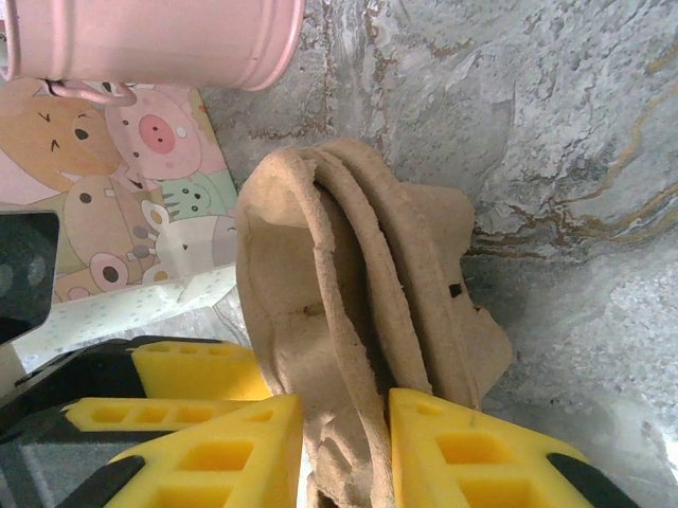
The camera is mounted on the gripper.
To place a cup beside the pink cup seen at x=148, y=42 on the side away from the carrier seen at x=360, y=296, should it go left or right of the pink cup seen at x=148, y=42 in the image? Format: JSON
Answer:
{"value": "left"}
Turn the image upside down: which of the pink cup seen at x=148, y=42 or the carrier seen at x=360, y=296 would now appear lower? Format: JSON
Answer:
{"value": "the pink cup"}
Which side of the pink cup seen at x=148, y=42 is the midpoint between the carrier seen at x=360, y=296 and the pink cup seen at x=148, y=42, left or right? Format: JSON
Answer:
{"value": "right"}
